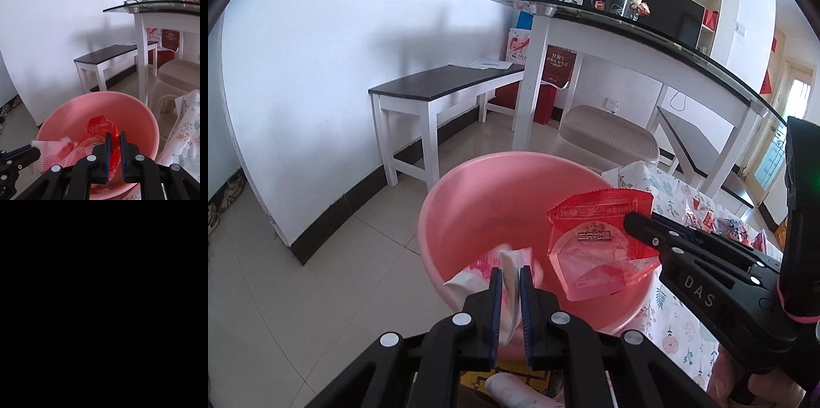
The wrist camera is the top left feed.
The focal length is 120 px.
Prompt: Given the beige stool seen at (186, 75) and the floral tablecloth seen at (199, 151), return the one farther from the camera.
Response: The beige stool

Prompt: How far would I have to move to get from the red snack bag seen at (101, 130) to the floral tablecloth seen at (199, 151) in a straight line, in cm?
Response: 17.8 centimetres

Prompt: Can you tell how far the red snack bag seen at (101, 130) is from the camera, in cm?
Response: 14.2 centimetres

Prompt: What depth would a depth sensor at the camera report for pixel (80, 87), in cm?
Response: 106.4 centimetres

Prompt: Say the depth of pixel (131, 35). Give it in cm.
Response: 126.8 centimetres

